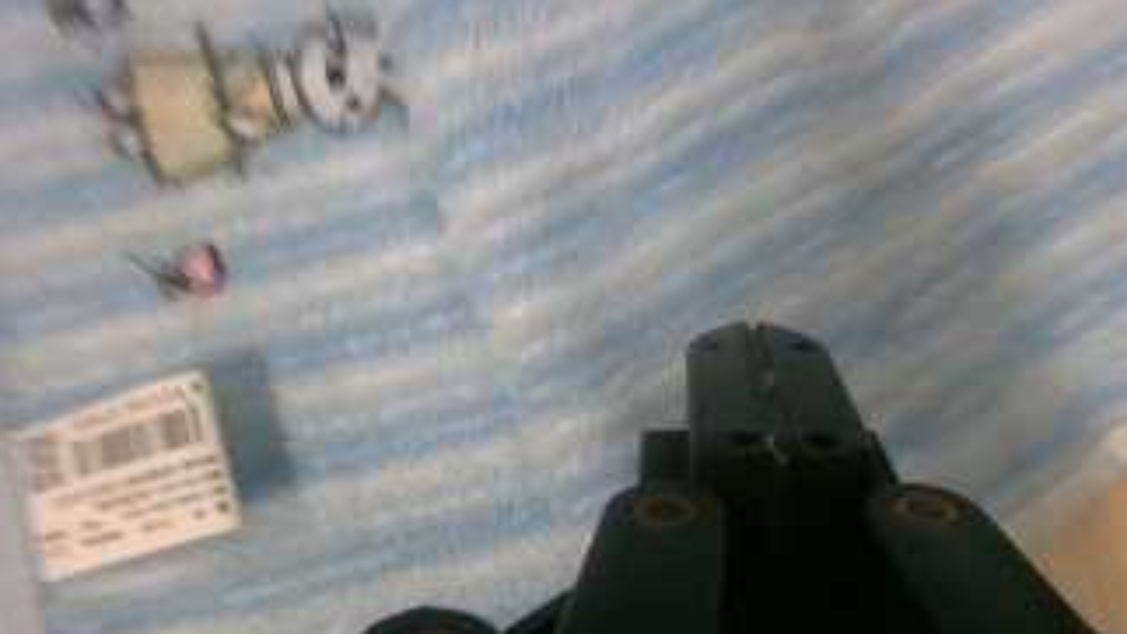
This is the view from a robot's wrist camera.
- gripper opening for the white barcode label at (x=120, y=471): 3.4 cm
- the towel at (x=985, y=148) → the white barcode label at (x=120, y=471) length: 16.6 cm
- the towel at (x=985, y=148) distance from viewpoint: 14.2 cm
